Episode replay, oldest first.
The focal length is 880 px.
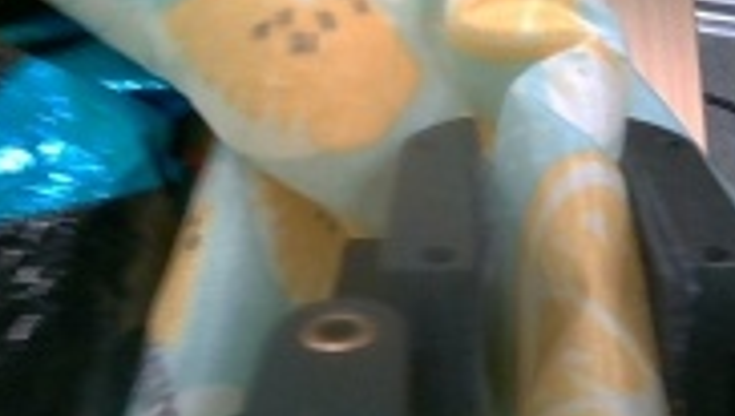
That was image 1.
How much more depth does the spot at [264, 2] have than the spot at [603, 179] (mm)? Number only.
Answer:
38
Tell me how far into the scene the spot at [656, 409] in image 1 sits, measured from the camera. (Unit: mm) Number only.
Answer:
79
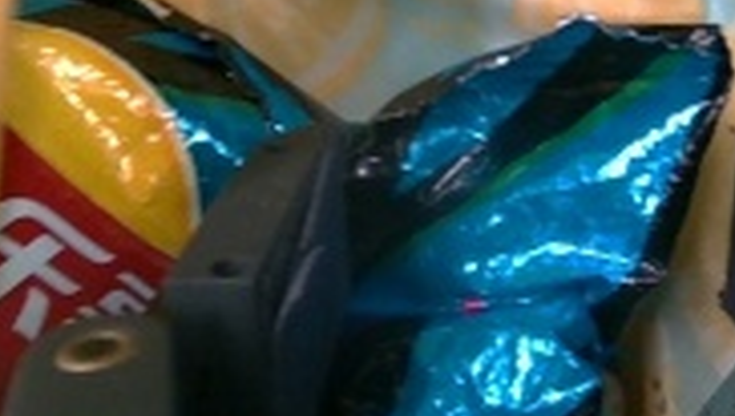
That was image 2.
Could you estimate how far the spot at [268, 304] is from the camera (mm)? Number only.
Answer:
70
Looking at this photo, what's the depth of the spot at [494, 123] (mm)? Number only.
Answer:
95
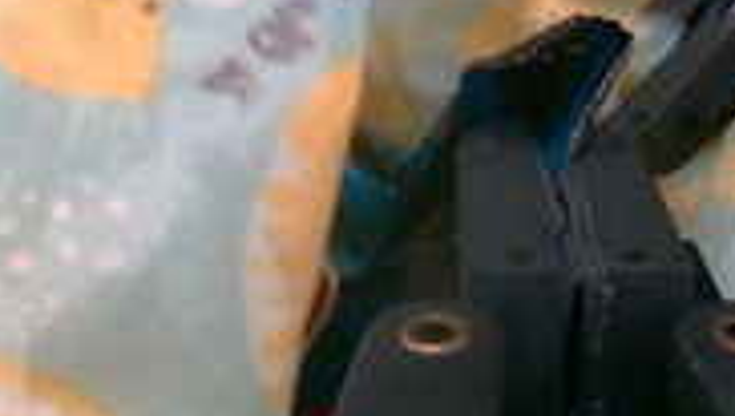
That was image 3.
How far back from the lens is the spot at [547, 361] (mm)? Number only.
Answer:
80
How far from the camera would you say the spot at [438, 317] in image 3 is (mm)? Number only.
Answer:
74
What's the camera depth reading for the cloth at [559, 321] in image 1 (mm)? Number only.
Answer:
84
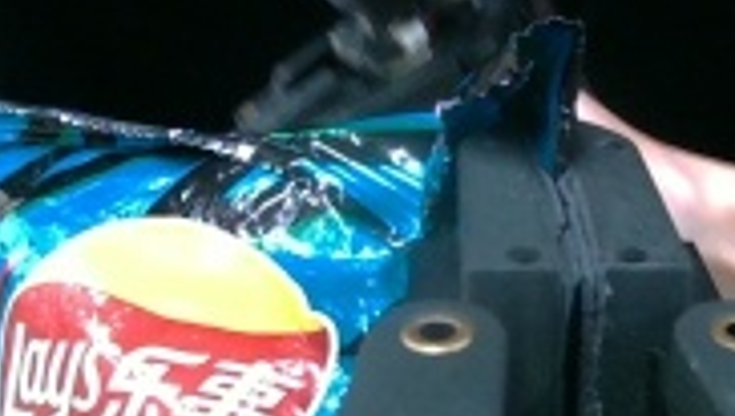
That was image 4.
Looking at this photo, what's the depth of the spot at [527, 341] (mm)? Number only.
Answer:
82
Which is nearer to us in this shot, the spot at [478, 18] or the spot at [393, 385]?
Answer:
spot at [393, 385]
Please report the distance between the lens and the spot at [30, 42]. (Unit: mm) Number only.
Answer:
1435
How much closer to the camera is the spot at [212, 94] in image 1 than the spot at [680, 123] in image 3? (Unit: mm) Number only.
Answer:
47
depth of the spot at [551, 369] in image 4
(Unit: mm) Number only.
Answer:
82
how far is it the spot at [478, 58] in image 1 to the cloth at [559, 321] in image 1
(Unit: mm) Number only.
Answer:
45
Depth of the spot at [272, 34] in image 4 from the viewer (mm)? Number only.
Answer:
1281
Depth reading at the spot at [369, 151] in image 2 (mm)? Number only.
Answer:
95
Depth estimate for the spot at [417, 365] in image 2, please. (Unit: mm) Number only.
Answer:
85
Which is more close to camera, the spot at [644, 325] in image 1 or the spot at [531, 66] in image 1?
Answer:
spot at [644, 325] in image 1
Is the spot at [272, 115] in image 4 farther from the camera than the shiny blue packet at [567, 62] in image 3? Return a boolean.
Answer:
True
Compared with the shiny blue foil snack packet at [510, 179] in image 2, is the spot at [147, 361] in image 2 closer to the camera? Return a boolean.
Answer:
True
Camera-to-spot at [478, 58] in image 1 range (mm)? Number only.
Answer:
116
